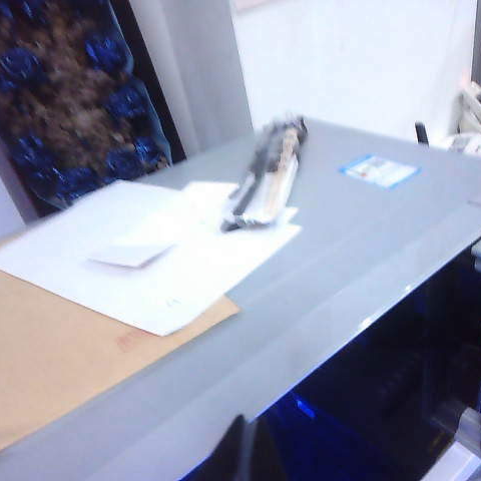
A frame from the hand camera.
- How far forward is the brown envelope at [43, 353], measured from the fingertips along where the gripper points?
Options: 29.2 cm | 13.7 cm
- 13.7 cm
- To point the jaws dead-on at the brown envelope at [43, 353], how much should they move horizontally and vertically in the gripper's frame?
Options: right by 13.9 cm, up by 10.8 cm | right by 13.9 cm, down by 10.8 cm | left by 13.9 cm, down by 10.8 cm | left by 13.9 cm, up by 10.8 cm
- left by 13.9 cm, down by 10.8 cm
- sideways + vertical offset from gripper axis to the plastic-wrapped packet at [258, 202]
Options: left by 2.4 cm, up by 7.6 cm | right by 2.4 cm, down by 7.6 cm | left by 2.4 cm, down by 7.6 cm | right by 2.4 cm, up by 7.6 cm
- left by 2.4 cm, down by 7.6 cm
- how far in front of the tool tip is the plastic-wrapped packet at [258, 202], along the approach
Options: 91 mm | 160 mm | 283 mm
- 283 mm
